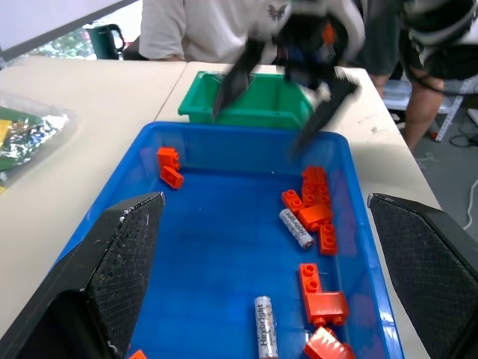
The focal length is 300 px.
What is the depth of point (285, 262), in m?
0.274
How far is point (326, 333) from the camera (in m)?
0.214
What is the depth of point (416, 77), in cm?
33.9
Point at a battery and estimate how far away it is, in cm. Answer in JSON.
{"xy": [296, 228], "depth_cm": 28.9}
